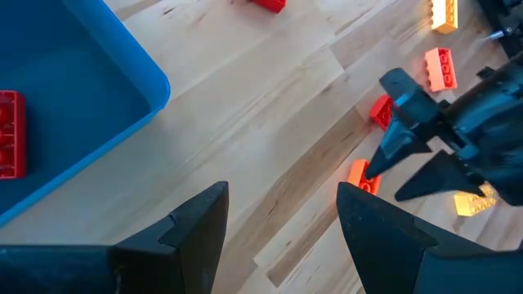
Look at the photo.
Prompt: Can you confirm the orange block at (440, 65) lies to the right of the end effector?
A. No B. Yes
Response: B

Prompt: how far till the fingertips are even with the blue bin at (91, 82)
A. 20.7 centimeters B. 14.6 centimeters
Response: B

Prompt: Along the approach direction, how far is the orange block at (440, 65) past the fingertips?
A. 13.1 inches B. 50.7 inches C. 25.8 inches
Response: A

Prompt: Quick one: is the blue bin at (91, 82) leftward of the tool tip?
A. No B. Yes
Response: B

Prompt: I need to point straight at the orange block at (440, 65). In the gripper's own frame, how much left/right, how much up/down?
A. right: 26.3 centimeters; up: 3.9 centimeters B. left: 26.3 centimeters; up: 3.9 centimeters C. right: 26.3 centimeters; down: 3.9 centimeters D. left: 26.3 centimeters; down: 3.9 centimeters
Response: A

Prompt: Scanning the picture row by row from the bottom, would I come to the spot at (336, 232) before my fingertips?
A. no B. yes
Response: B

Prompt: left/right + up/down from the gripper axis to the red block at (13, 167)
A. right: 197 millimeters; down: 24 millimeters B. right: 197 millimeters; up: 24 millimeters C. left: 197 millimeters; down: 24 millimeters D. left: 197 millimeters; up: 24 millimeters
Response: C

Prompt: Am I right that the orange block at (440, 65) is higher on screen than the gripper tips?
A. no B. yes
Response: B

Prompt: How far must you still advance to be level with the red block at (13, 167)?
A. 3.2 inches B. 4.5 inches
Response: A

